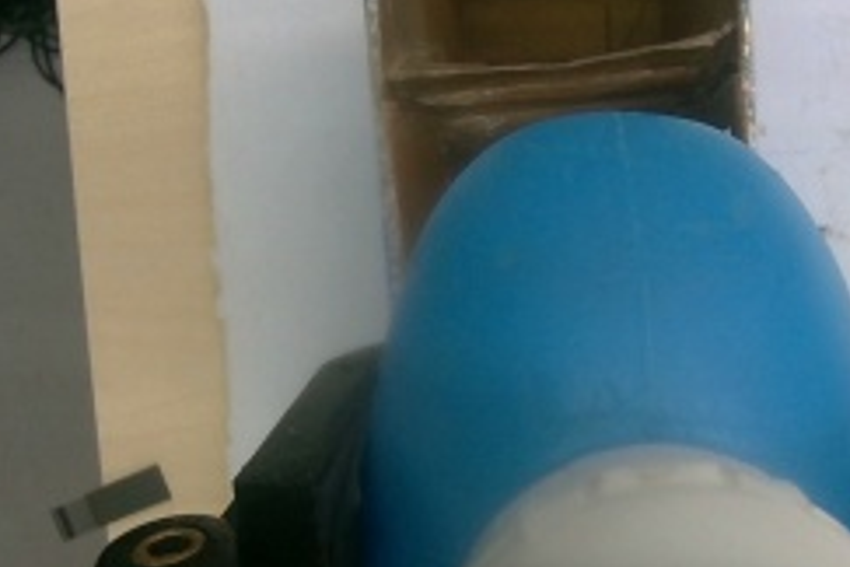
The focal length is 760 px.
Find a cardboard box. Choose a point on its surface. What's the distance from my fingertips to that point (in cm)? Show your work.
Where the fingertips would meet: pixel (597, 398), depth ≈ 11.4 cm
Cardboard box: pixel (533, 22), depth ≈ 37.0 cm
Forward = object depth − fingertip depth = 37.0 − 11.4 = 25.6 cm
Right of the fingertips ≈ -0.9 cm
Down from the fingertips ≈ -16.6 cm
Straight-line distance = √(forward² + right² + down²) = √(25.6² + (-0.9)² + (-16.6)²) = 30.5 cm
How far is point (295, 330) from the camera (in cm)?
39.4
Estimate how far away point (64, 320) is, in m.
1.09
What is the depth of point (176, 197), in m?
0.40
